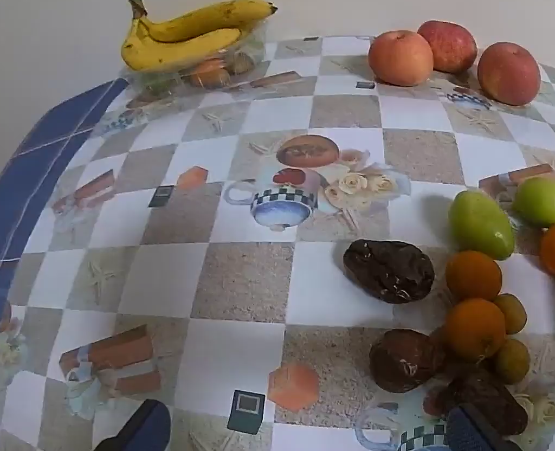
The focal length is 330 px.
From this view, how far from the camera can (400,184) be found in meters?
0.26

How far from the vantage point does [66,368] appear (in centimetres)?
21.4

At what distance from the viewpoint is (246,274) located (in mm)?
232

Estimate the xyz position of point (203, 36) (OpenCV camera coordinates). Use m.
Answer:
(-0.096, -0.247, 0.372)

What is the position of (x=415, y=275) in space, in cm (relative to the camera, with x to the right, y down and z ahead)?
(7.8, 2.6, 17.6)

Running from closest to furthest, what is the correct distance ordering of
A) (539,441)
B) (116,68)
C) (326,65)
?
(539,441) < (326,65) < (116,68)

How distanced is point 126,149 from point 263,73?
0.20m

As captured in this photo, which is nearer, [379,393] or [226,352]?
[379,393]

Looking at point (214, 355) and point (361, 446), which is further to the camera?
point (214, 355)

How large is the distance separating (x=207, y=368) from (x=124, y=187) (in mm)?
218

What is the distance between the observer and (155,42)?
1.339ft

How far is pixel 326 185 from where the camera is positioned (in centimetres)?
26.7

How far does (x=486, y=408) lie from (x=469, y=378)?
1.9 centimetres

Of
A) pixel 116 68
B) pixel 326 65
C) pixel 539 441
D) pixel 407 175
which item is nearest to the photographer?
pixel 539 441

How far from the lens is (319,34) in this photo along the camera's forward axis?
459 millimetres

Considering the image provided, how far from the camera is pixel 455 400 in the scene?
0.14 m

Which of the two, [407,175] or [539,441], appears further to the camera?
[407,175]

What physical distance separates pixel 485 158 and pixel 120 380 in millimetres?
349

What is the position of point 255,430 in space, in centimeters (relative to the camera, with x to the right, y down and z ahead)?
(-1.5, 11.6, 16.6)

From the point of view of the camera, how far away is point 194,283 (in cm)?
23.6

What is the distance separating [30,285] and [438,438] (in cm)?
38.7

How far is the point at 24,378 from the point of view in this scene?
217mm

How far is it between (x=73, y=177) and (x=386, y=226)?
368mm
